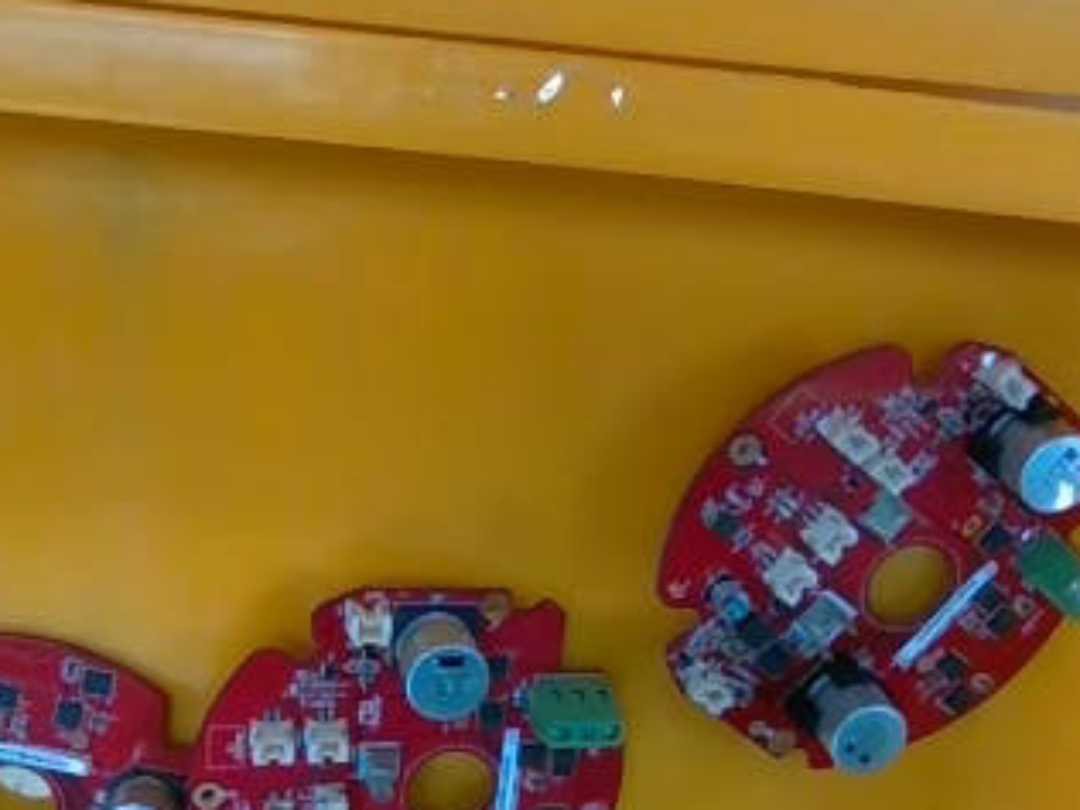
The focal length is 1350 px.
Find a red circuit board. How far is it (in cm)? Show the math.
Pixel: (780, 555)
Endpoints: (728, 722), (1030, 377)
Span in the image = √((1030 - 728)² + (722 - 377)²) = 459 px
Real span ≈ 8.9 cm
Distance = focal length · real span / span in the image = 1350 · 8.9 / 459 = 26.2 cm
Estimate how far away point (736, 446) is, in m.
0.250
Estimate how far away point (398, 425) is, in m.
0.262
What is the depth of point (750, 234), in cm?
25.2
